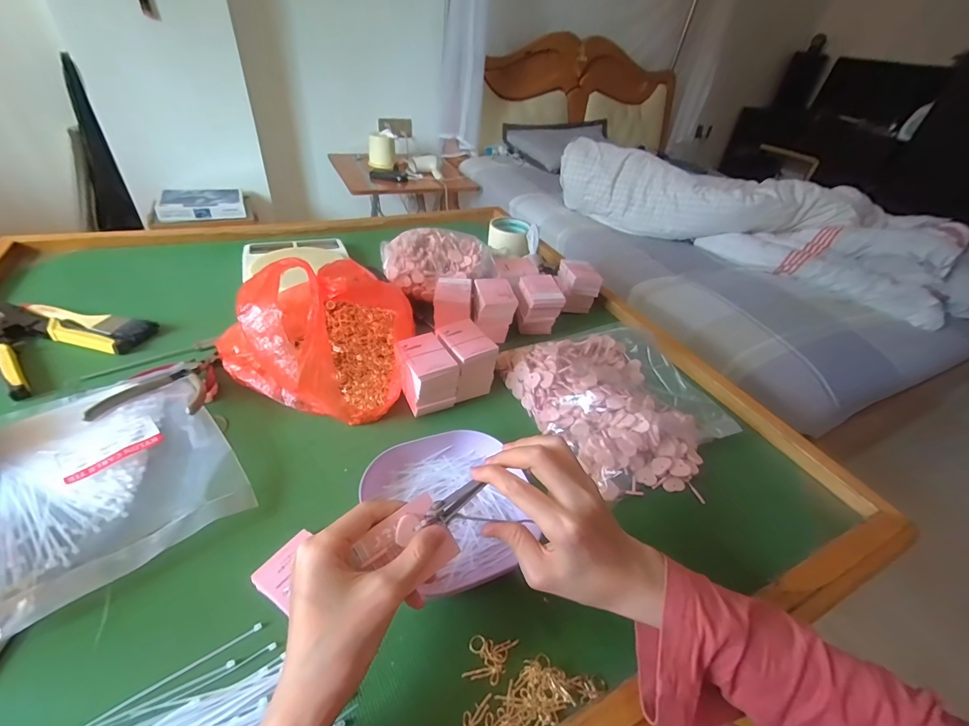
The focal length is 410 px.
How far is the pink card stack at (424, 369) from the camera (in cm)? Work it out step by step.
Endpoints: (417, 335), (439, 410)
Physical size: about 9.0 cm
Apparent size = sqrt((439 - 417)^2 + (410 - 335)^2) = 78 px
Distance = focal length * physical size / apparent size = 410 * 9.0 / 78 = 47.3 cm
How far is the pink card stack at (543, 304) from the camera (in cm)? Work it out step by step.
Endpoints: (540, 274), (540, 334)
Physical size: about 9.1 cm
Apparent size = 334 - 274 = 60 px
Distance = focal length * physical size / apparent size = 410 * 9.1 / 60 = 62.2 cm
